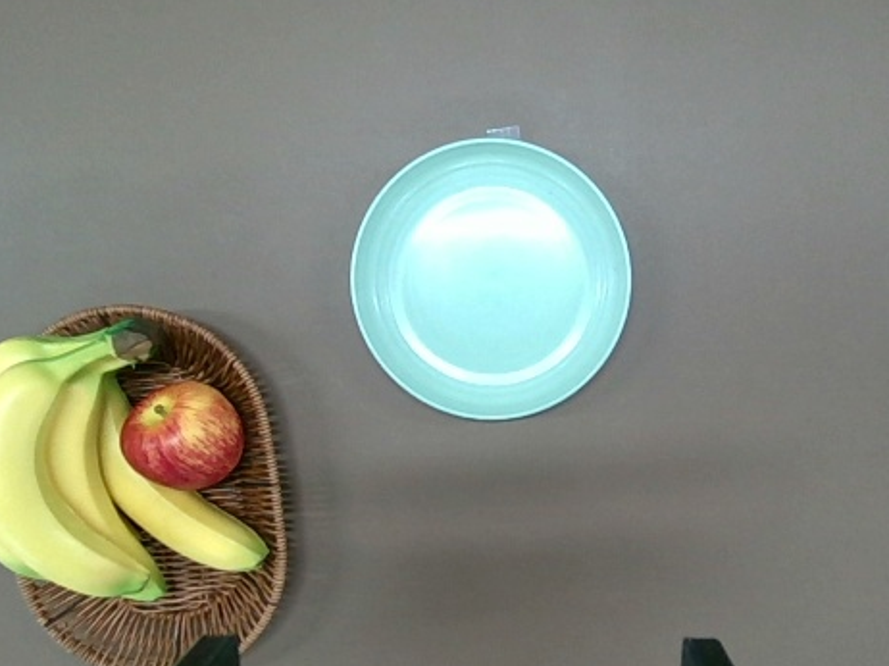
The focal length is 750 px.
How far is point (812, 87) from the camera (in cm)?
53.3
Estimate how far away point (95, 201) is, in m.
0.549
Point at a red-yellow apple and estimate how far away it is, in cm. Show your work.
Position in the image: (181, 439)
Edge pixels: (145, 398), (224, 477)
Apparent span = √((224 − 145)² + (477 − 398)²) = 112 px
True span ≈ 7.5 cm
Distance from the camera = focal length × true span ÷ apparent span = 750 × 7.5 ÷ 112 = 50.2 cm
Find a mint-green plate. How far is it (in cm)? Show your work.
Position in the image: (489, 266)
Edge pixels: (351, 279), (630, 279)
Apparent span = 630 − 351 = 279 px
True span ≈ 19.7 cm
Distance from the camera = focal length × true span ÷ apparent span = 750 × 19.7 ÷ 279 = 53.0 cm
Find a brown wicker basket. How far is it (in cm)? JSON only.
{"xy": [133, 641], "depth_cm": 56.1}
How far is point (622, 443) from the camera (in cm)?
55.9
